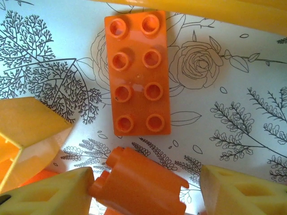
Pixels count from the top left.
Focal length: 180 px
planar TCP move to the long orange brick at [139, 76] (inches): left 0.2, then up 1.9
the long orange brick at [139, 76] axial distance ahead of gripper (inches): 0.7
